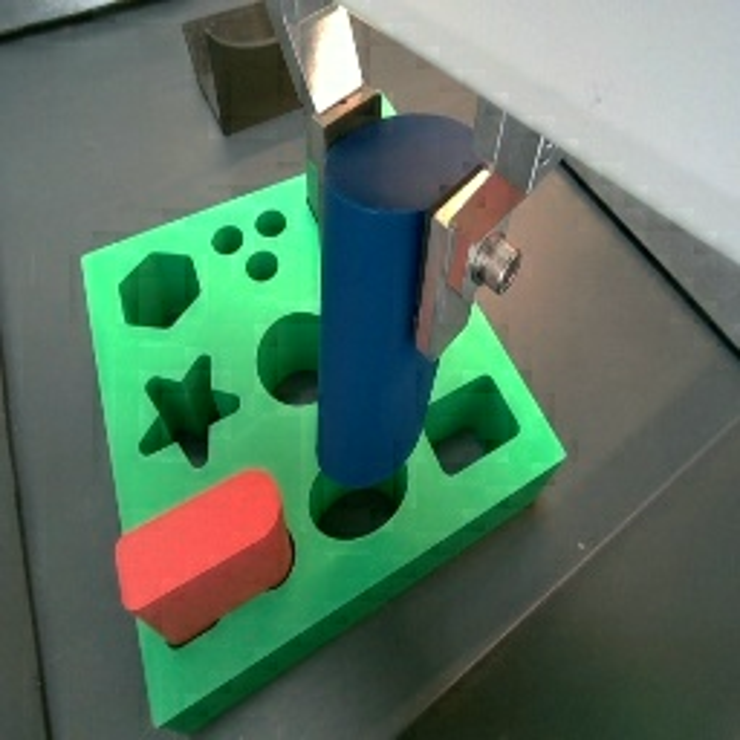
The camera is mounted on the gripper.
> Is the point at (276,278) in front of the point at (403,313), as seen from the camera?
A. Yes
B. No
B.
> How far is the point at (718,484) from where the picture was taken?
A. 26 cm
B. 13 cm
A.
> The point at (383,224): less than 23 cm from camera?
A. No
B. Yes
B.
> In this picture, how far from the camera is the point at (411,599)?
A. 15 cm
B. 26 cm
B.
